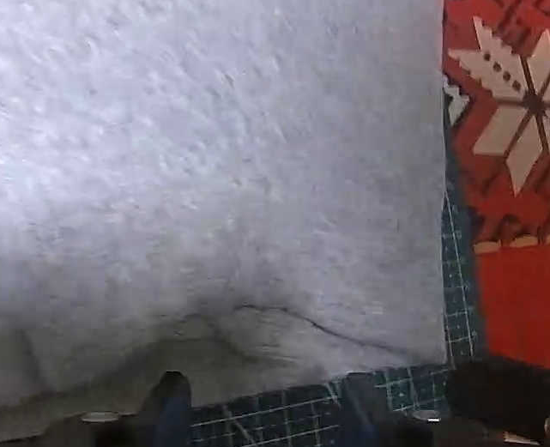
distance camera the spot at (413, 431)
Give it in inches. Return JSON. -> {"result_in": 3.9}
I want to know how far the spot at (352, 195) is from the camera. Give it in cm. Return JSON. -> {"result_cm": 20.2}
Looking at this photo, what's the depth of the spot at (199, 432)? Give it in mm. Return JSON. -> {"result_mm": 190}
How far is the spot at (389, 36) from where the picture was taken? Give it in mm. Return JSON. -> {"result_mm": 220}
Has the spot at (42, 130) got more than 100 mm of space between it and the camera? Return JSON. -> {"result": true}
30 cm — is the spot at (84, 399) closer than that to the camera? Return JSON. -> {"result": true}
